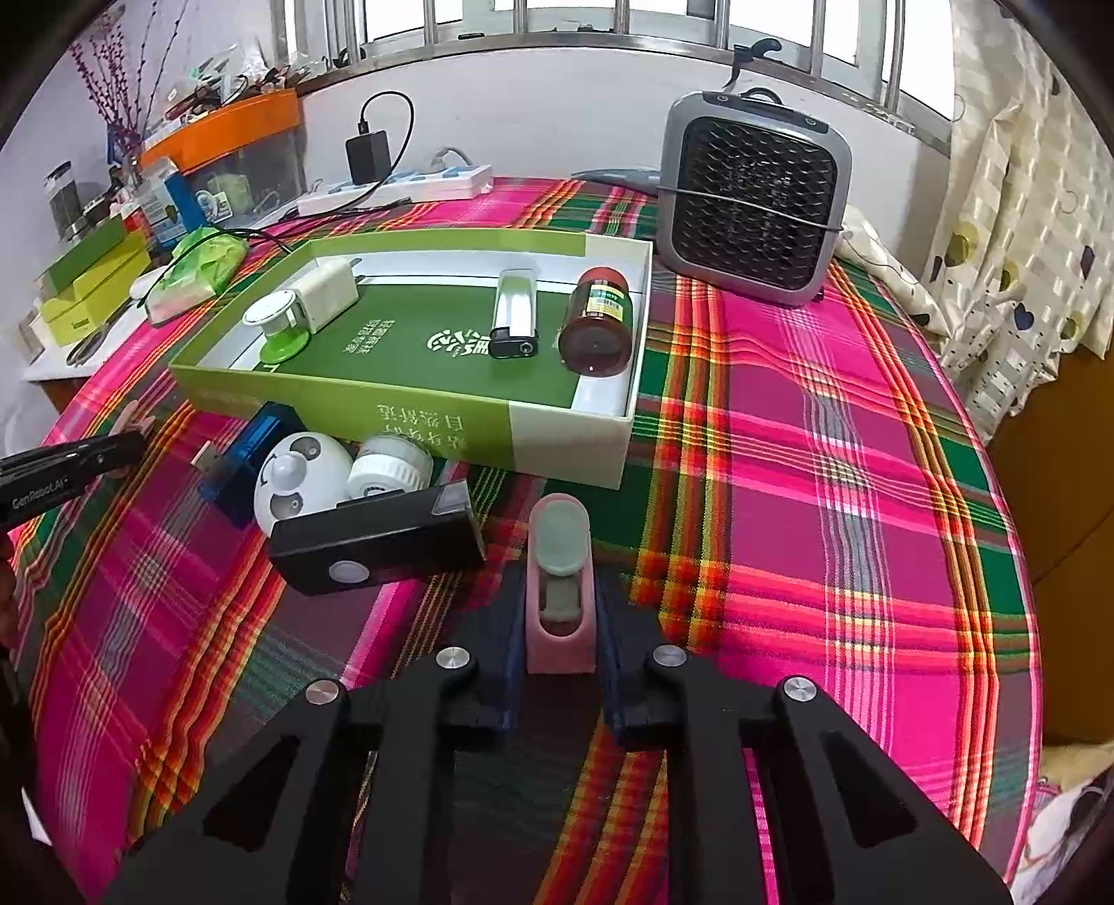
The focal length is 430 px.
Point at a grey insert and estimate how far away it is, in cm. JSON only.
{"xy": [559, 584], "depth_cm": 10.8}
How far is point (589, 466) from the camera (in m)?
0.143
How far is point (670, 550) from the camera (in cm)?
13.5
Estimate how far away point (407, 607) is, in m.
0.123
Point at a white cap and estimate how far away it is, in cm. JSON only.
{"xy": [388, 467], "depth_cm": 12.5}
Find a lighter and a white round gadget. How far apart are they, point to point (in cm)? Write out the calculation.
Lighter: pixel (515, 314), depth ≈ 20.2 cm
White round gadget: pixel (297, 488), depth ≈ 12.8 cm
Difference in the image plane ≈ 10.8 cm
Depth difference = 20.2 - 12.8 = 7.4 cm
Total distance = √(difference in the image plane² + depth difference²) = √(10.8² + 7.4²) = 13.1 cm
